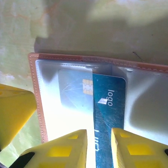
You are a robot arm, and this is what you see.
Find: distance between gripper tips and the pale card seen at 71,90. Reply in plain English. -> The pale card seen at 71,90 is located 0.04 m from the end effector's fingertips.
